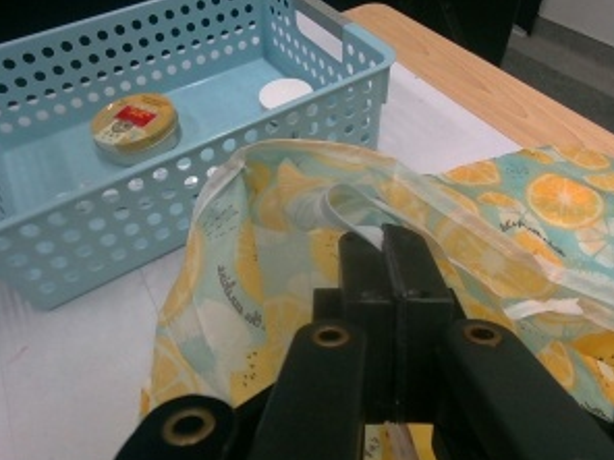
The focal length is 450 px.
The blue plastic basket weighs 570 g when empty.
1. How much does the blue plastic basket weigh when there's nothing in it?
The empty blue basket weighs 570 g.
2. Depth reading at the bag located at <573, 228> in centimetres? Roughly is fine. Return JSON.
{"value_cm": 29}
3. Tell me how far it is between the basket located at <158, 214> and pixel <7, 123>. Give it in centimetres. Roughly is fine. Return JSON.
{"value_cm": 21}
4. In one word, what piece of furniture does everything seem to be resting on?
Table
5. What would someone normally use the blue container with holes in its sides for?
It is normally used for storing and carrying small items.
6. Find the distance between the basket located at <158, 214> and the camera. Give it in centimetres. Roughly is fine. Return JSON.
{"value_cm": 29}
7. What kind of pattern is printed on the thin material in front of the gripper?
Oranges or citrus fruit with some lettering
